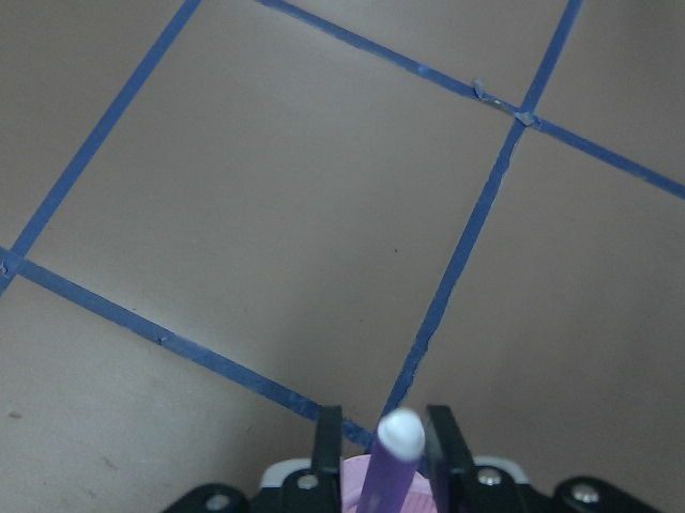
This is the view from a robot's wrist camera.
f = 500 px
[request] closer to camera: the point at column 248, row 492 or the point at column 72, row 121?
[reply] The point at column 248, row 492
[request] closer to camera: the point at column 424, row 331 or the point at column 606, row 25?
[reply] The point at column 424, row 331
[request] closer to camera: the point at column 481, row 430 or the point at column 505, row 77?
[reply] The point at column 481, row 430
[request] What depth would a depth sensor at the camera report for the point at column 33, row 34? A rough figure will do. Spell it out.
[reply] Three hundred thirty-eight millimetres
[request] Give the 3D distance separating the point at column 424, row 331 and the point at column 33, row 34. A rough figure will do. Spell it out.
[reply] Three hundred thirty-one millimetres
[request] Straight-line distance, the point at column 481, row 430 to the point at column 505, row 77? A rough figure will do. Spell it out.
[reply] Two hundred forty-one millimetres
